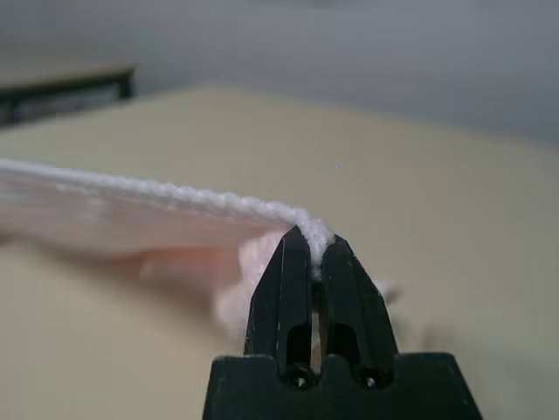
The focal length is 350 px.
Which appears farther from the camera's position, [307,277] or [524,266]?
[524,266]

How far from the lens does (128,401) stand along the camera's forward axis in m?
0.244

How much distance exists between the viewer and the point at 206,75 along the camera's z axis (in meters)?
1.145

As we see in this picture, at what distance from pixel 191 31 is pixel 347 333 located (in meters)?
1.232

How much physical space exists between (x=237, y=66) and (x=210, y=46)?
115 mm

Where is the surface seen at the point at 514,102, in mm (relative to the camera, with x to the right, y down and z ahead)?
(538, -245, 773)

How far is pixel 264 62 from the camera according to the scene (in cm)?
102.8

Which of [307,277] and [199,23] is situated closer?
[307,277]

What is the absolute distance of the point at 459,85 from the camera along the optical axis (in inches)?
31.86

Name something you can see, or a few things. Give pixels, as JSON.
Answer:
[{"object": "towel", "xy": [106, 223]}]

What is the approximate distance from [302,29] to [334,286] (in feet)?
3.255

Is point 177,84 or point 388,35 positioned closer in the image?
point 388,35

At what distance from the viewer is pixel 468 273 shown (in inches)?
16.41

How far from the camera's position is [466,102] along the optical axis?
2.677 feet

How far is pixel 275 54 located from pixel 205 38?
0.856 feet

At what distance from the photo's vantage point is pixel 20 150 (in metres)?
0.641

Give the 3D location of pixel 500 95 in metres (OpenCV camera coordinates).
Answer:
(0.513, -0.263, 0.779)

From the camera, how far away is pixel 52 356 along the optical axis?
27.1 centimetres
